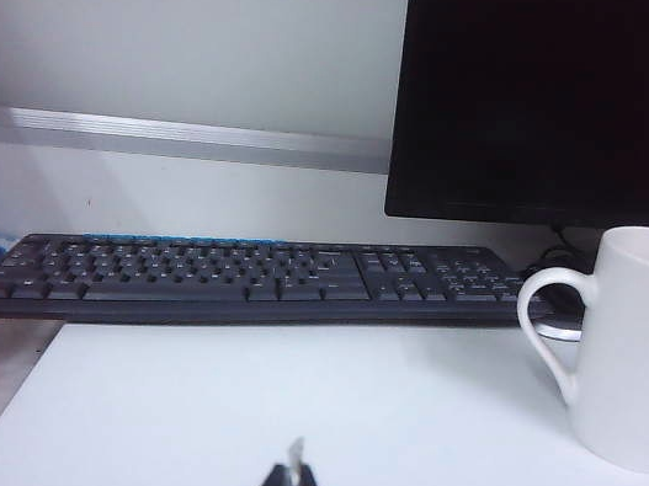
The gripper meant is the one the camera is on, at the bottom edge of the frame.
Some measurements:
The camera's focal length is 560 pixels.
Q: Could you work out how far sideways the hand needs to shift to line up with the cup @ column 647, row 384?
A: The lateral shift required before the jaws line up with the cup @ column 647, row 384 is 164 mm to the right.
Q: Which way must you shift to be aligned with the black keyboard @ column 52, row 276: left or right?
A: The black keyboard @ column 52, row 276 is positioned to the gripper's left.
Q: Going 200 mm along the direction the fingers point: short of the black keyboard @ column 52, row 276 still? Yes or no?
A: Yes
Q: if the hand moves 70 mm straight ahead, does it still fall short of the cup @ column 647, row 384
Yes or no?
A: Yes
